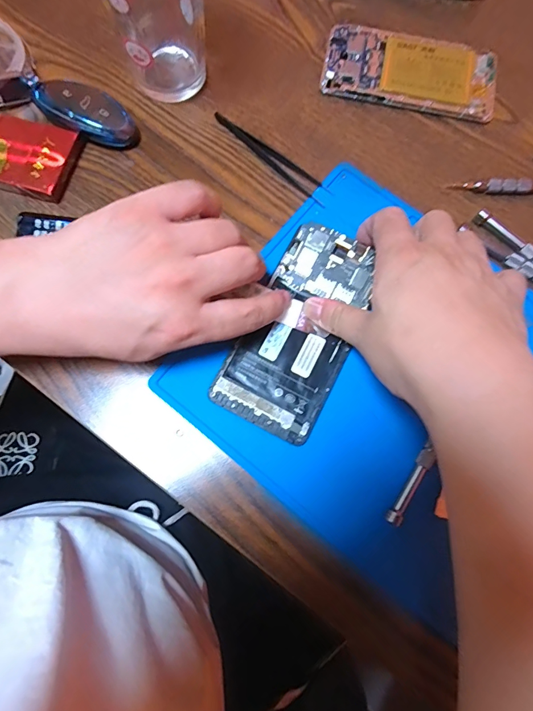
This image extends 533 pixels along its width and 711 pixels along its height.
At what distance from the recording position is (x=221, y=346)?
27.4 cm

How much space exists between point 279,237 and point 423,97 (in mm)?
173

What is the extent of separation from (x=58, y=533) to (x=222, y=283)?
0.262 meters

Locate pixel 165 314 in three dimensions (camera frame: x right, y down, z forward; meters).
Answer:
(-0.054, -0.022, 0.212)

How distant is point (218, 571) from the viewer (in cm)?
49.2

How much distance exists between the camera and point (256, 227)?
30.1 cm

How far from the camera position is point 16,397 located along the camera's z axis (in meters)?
0.503

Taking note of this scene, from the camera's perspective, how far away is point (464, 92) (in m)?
0.323

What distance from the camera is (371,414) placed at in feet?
0.889

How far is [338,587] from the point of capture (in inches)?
9.36

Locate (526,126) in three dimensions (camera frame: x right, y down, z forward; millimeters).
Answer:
(214, -188, 325)

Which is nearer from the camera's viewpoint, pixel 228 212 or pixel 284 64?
pixel 228 212

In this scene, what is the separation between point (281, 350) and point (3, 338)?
164mm

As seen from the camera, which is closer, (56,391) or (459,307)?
(459,307)

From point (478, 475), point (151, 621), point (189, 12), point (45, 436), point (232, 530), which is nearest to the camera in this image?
point (478, 475)

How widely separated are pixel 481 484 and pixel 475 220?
22.5 cm

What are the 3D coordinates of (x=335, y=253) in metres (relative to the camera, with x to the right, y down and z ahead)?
(0.049, -0.072, 0.282)

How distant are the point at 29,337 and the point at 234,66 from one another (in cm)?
28.3

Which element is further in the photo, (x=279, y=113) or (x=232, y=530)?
(x=279, y=113)

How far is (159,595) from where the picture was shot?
0.347 meters

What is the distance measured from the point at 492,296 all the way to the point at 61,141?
319 millimetres

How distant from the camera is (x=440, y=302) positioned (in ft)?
0.645

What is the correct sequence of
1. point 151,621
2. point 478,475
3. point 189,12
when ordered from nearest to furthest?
1. point 478,475
2. point 189,12
3. point 151,621
